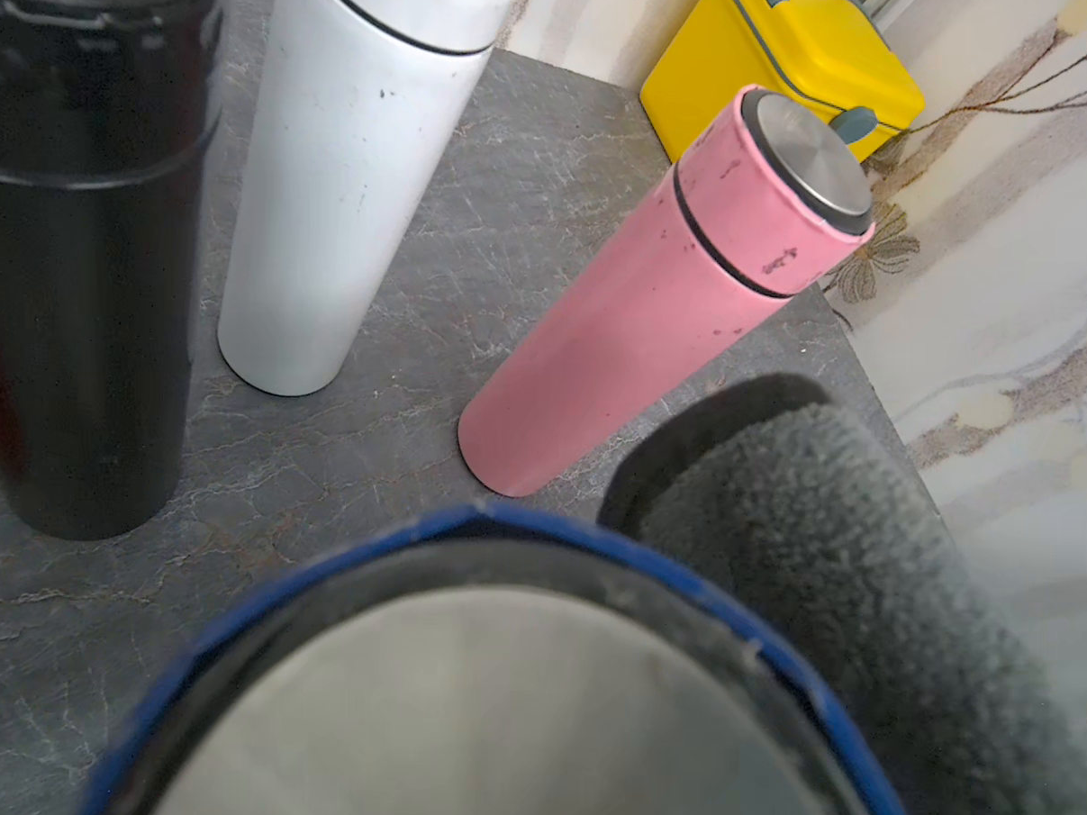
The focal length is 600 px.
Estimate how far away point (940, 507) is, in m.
0.64
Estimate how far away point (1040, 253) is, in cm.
56.5
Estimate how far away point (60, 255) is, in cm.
11.5
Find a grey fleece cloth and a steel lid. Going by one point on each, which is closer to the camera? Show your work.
Grey fleece cloth: at (796, 518), depth ≈ 8.8 cm
Steel lid: at (808, 154), depth ≈ 19.4 cm
Compare the depths: 8.8 < 19.4
Answer: grey fleece cloth
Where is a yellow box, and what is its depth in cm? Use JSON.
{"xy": [772, 30], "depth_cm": 51.8}
